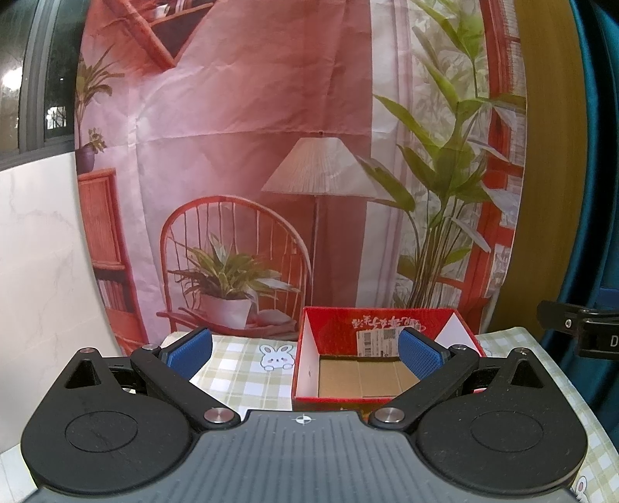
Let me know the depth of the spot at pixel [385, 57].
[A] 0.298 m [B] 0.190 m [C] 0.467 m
[C] 0.467 m

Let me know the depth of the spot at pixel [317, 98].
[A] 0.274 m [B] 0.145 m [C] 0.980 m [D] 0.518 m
[D] 0.518 m

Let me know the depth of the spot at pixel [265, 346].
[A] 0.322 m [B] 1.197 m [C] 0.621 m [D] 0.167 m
[C] 0.621 m

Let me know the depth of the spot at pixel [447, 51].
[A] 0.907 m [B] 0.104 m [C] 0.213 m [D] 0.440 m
[D] 0.440 m

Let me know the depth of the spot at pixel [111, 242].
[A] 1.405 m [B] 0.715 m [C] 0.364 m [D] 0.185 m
[B] 0.715 m

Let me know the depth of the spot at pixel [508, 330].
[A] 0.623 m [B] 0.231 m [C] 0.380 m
[A] 0.623 m

